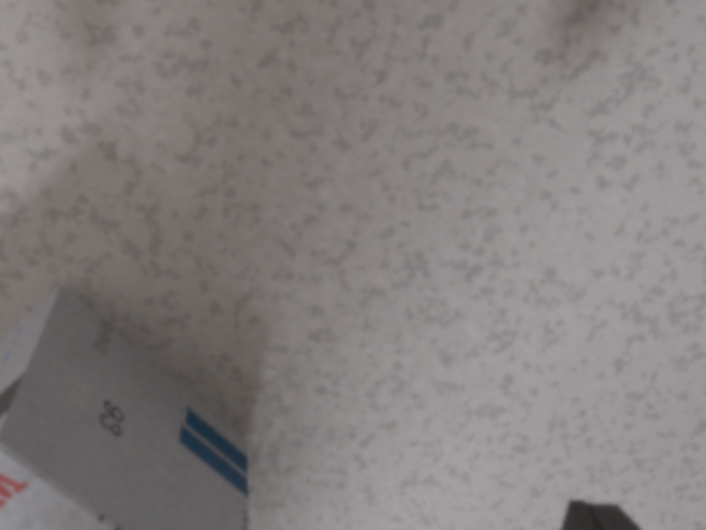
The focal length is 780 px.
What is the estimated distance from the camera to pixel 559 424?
0.682 feet

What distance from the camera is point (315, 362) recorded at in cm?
19.0

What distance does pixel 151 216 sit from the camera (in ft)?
0.551

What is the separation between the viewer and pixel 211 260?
0.174 m

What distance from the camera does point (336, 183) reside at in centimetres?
17.0

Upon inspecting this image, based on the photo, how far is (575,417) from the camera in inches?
8.16

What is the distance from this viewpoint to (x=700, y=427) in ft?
0.702

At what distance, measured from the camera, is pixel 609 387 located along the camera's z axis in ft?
0.670
